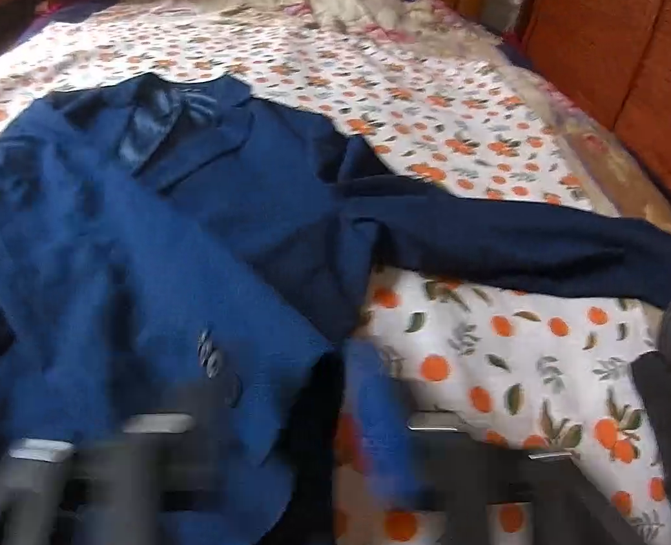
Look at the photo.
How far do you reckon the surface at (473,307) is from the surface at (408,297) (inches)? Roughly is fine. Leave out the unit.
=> 2
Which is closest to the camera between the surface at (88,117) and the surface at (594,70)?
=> surface at (88,117)
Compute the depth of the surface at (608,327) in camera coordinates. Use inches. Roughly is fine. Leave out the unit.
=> 12
